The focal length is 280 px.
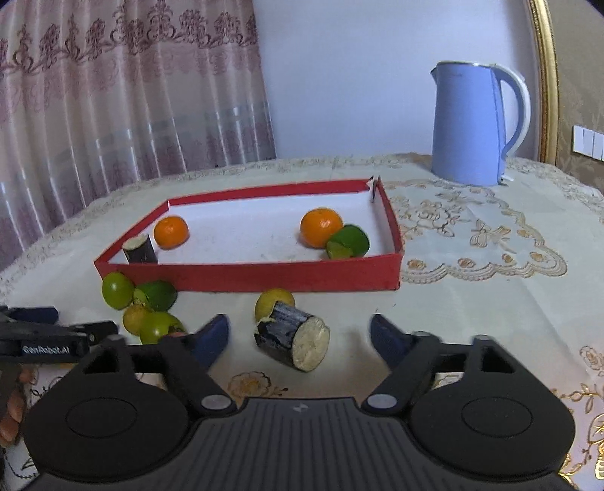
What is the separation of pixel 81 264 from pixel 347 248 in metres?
0.375

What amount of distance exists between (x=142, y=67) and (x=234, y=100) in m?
0.475

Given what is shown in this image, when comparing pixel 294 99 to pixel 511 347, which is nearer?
pixel 511 347

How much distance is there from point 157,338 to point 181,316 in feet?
0.173

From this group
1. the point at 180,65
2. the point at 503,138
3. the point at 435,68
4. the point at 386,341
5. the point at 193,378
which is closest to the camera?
the point at 193,378

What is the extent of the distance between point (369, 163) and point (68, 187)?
90.3cm

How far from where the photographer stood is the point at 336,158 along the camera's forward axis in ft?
2.087

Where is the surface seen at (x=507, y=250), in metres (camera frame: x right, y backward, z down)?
(0.218, -0.239, -0.001)

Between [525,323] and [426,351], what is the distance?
0.154 m

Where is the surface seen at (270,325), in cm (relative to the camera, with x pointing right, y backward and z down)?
(-1.7, -15.8, 4.2)

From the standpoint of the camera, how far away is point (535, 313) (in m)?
0.161

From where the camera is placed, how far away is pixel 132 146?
827 millimetres

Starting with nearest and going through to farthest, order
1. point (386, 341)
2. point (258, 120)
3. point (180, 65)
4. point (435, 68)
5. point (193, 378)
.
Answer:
point (193, 378), point (386, 341), point (435, 68), point (180, 65), point (258, 120)

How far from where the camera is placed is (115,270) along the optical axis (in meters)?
0.244

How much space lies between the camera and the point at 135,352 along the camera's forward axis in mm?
77

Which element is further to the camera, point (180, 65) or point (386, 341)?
point (180, 65)

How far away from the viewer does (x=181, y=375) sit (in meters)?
0.065

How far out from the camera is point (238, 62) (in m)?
1.092

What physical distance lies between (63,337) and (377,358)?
0.210 meters

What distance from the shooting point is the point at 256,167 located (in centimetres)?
62.6

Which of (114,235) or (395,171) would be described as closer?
(114,235)

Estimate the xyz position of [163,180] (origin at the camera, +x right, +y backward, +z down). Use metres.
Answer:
(-0.368, -0.682, -0.191)

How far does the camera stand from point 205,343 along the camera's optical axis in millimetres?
105
